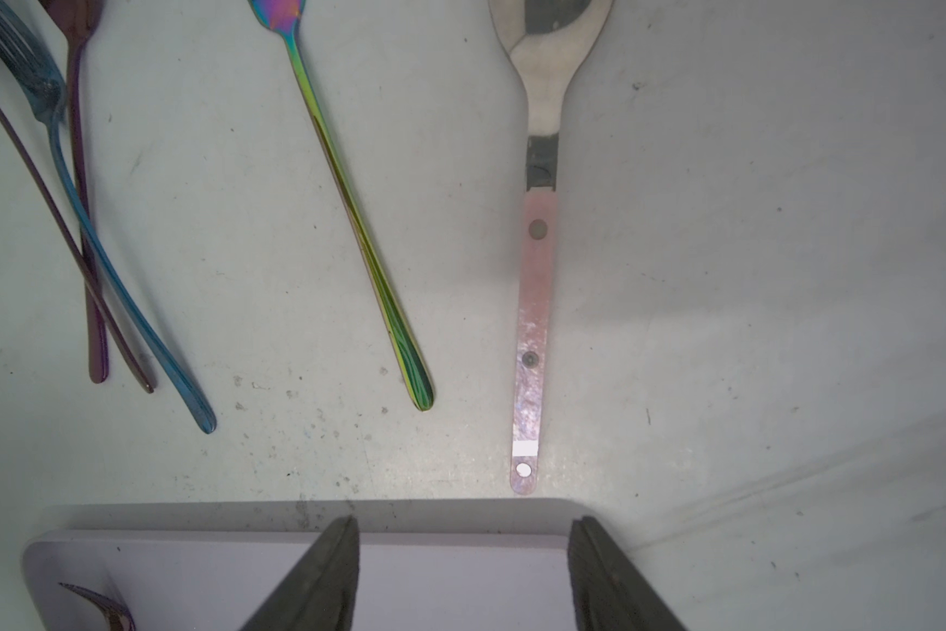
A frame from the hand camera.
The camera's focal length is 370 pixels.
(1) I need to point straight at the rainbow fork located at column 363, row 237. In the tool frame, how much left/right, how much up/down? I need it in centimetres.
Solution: left 4.7cm, up 5.0cm
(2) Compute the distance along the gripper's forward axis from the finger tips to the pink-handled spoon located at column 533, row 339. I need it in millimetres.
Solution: 68mm
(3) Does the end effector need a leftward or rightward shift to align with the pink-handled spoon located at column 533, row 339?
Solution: right
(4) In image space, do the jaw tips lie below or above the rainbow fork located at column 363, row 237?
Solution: below
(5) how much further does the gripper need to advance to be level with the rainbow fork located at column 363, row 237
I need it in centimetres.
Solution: 9.3cm
